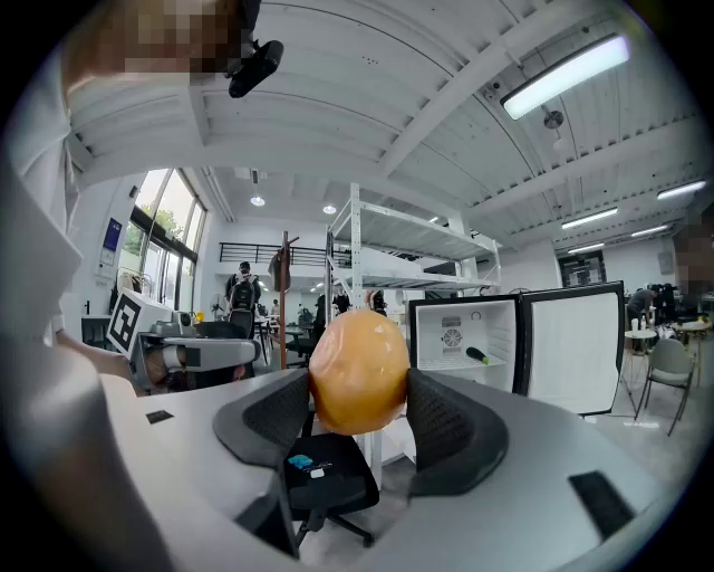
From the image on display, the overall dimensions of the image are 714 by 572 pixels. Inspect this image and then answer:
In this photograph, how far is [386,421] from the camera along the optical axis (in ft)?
0.283

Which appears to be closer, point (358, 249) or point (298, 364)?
point (358, 249)

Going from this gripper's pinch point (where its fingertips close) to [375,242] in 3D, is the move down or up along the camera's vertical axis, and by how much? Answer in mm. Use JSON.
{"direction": "up", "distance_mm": 475}

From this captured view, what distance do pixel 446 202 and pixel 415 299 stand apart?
93.55 inches

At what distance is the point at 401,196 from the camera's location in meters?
1.981

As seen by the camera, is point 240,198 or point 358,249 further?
point 240,198

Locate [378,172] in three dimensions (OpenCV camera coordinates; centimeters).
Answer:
(24.4, -130.5, 172.2)

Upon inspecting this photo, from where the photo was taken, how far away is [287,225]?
6.431 meters

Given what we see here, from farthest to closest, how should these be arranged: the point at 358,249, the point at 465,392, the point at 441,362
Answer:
the point at 358,249 > the point at 441,362 > the point at 465,392

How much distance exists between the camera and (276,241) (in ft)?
20.482

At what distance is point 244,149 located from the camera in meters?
1.186

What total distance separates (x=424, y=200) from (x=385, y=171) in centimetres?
71.0

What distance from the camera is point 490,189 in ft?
6.439

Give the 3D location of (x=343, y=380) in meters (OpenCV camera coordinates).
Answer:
(-0.008, 0.051, 0.085)

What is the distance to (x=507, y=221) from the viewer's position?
2.676 m

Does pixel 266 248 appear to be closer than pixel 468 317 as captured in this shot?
No

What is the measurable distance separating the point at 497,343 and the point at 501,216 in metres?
3.340

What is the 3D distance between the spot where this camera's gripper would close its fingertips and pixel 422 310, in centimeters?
51.1

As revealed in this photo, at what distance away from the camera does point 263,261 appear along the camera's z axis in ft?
19.789

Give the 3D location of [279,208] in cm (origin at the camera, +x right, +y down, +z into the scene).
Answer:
(-285.9, -284.8, 555.2)

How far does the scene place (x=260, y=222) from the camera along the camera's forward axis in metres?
6.097

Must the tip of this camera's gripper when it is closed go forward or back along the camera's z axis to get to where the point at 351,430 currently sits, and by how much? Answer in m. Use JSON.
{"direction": "back", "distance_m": 0.023}

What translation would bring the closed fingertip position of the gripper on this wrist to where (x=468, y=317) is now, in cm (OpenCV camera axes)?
(52.1, 9.5, 59.1)

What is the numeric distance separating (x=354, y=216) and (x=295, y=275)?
570.8cm

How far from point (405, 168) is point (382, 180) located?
1.366 ft

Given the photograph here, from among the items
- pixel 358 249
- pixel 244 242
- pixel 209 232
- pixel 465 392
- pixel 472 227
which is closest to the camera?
pixel 465 392

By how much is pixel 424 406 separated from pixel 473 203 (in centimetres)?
337.0
